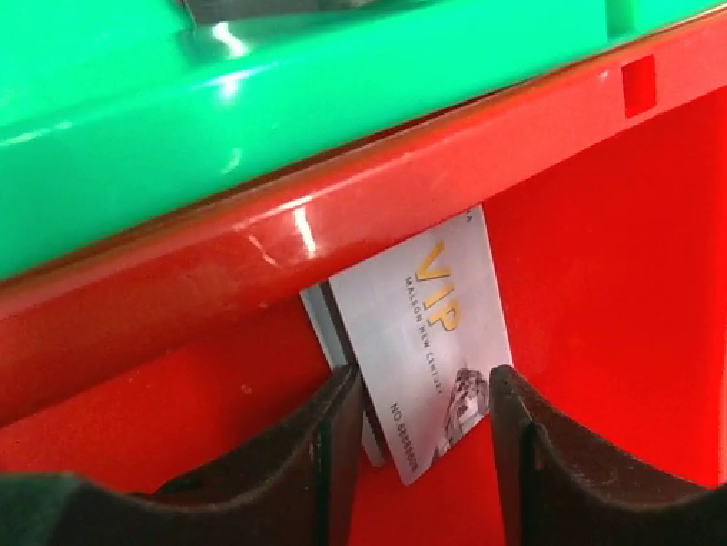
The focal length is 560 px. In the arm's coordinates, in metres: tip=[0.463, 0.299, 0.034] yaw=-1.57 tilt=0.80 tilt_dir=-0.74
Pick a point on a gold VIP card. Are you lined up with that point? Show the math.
Gold VIP card: pixel (418, 314)
Going straight down, the gripper lands at: (410, 365)
Gap right in the picture ~ 0.002 m
Gap up in the picture ~ 0.015 m
Picture right, in the arm's axes = (cos(yaw), sin(yaw)) = (cos(-1.57), sin(-1.57)) = (0.001, -1.000)
Picture up, in the arm's axes = (-sin(yaw), cos(yaw)) = (1.000, 0.001)
Move = gap right * picture right + gap up * picture up = 0.002 * (0.001, -1.000) + 0.015 * (1.000, 0.001) = (0.015, -0.002) m
Target = tip + move = (0.463, 0.299) + (0.015, -0.002) = (0.478, 0.297) m
Length of the move = sqrt(0.015**2 + (-0.002)**2) = 0.015 m
Lined up (within 0.02 m)? 0.015 < 0.02, so yes
